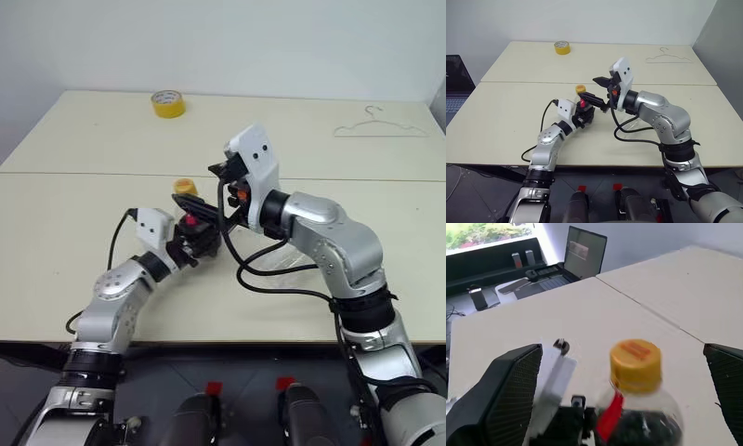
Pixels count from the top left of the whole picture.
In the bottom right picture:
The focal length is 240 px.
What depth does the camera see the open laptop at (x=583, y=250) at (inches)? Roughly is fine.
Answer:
38 in, roughly.
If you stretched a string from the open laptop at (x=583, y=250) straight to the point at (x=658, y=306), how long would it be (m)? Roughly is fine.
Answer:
Around 0.58 m, point to point.
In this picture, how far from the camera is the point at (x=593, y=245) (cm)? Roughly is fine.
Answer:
Maybe 92 cm.
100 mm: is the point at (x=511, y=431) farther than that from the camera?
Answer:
no
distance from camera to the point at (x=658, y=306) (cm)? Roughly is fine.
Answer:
Around 50 cm.
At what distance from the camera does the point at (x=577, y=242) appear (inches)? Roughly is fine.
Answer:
40 in from the camera.
